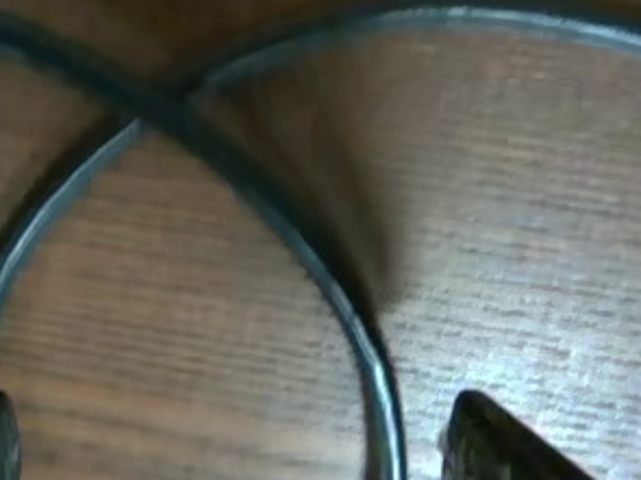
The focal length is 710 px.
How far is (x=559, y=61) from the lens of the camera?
0.105 metres

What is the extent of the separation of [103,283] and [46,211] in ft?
0.050

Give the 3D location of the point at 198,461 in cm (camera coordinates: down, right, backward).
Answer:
(4.0, -2.2, -12.8)

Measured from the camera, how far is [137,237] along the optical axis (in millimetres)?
110

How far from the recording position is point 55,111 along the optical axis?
10.1cm

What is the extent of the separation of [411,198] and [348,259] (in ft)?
0.045

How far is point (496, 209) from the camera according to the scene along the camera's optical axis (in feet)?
0.371

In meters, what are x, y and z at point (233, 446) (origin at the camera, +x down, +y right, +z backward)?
(0.036, -0.016, -0.127)

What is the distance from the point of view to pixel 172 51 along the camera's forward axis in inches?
3.91

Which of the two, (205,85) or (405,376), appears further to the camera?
(405,376)

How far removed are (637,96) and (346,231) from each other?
0.152 ft

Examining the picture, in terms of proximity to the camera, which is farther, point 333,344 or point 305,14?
point 333,344

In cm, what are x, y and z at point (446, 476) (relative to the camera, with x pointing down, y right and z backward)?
(3.5, 1.8, -11.0)

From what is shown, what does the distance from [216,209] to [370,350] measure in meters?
0.035

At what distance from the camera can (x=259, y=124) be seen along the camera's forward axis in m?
0.105

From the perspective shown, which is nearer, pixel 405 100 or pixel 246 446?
pixel 405 100

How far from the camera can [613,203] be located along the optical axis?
0.114 metres

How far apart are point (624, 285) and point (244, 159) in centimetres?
6.4

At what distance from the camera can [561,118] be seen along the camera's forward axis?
10.8 centimetres

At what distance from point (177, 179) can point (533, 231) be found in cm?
5.6

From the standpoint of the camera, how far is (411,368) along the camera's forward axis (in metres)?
0.123
